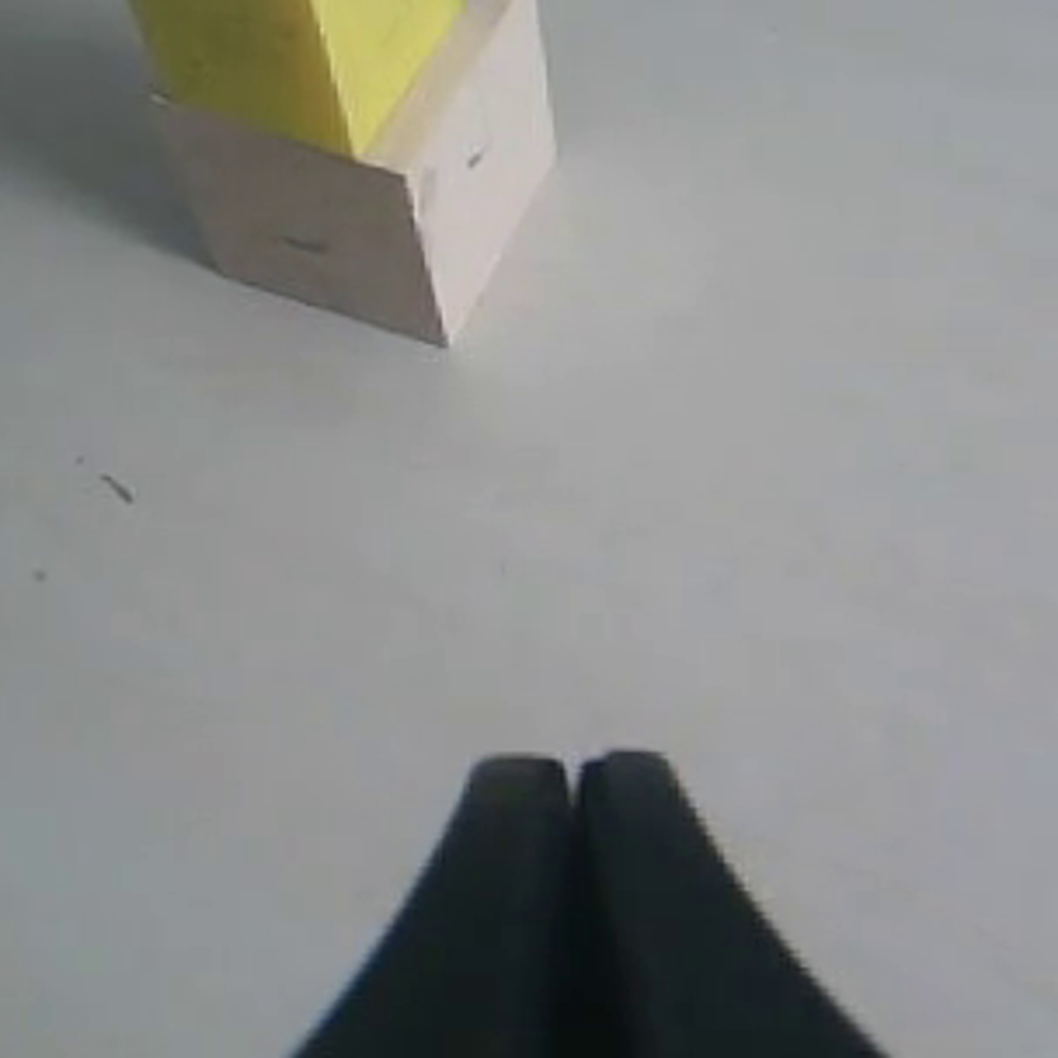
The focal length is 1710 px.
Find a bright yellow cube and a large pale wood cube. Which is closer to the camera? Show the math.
Bright yellow cube: pixel (304, 46), depth ≈ 41.7 cm
Large pale wood cube: pixel (391, 238), depth ≈ 47.4 cm
Compare the depths: 41.7 < 47.4
Closer: bright yellow cube
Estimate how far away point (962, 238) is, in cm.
51.5
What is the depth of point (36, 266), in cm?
54.6
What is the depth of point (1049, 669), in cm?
43.7
